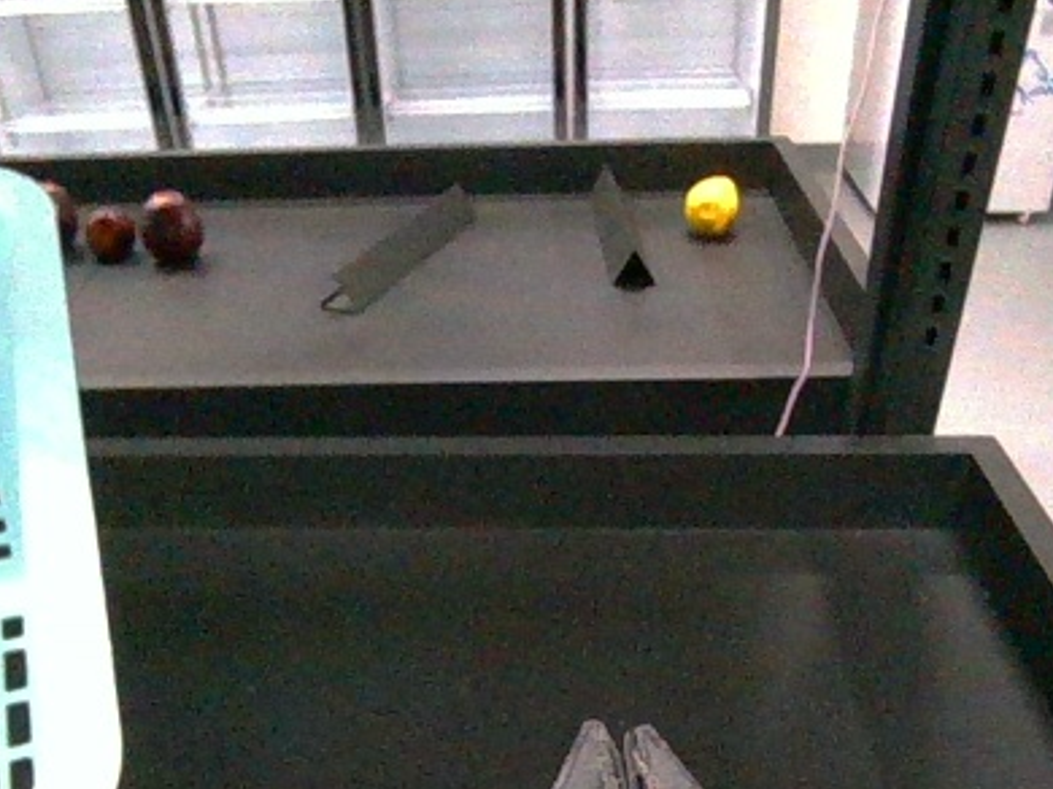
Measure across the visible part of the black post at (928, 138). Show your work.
Real size ≈ 6.9 cm
Edge pixels: (891, 129), (996, 155)
Apparent size = √((996 − 891)² + (155 − 129)²) = 108 px
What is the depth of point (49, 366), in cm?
29.8
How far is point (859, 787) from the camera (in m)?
0.619
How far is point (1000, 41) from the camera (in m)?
0.660
